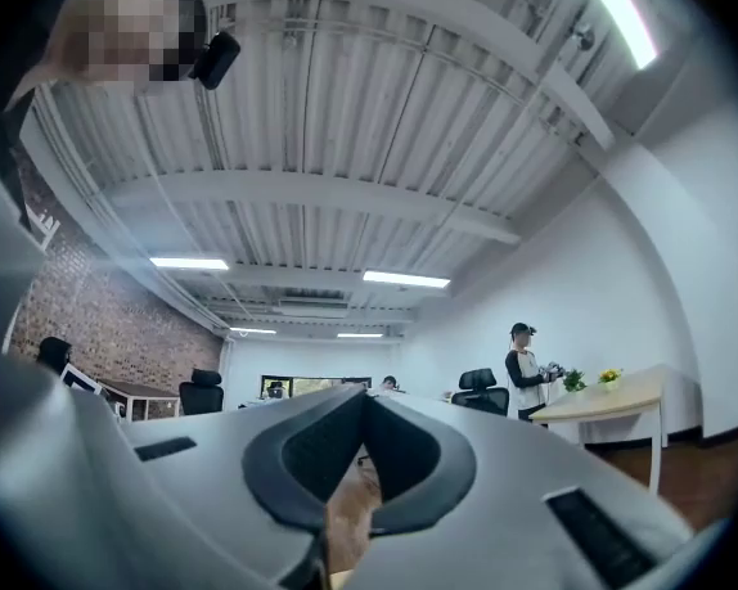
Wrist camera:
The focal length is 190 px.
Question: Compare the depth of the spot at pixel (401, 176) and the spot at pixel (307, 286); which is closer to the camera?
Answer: The spot at pixel (401, 176).

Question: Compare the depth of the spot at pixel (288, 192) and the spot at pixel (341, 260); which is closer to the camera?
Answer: The spot at pixel (288, 192).

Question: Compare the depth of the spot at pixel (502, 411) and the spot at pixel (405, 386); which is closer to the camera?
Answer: The spot at pixel (502, 411).

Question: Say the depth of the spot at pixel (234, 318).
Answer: Approximately 4.14 meters.

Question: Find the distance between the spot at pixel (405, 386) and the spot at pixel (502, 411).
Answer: Approximately 3.54 meters.

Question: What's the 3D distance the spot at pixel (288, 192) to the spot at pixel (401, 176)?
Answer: Approximately 1.03 meters.

